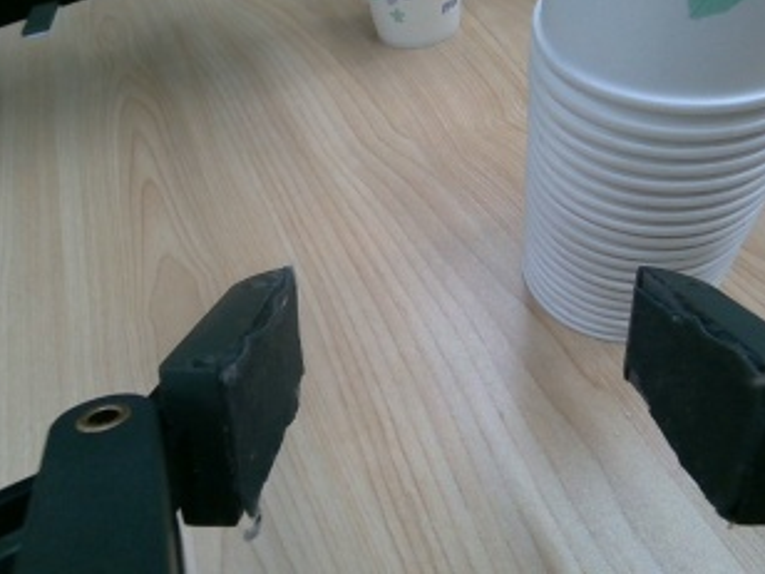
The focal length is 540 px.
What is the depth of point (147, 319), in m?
0.227
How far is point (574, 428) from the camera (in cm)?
17.6
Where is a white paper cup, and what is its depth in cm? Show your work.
Pixel: (416, 3)
Edges: (373, 12), (458, 12)
Span in pixels = 458 − 373 = 85 px
Actual span ≈ 4.9 cm
Distance = focal length × actual span ÷ span in pixels = 540 × 4.9 ÷ 85 = 31.1 cm
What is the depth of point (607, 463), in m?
0.168
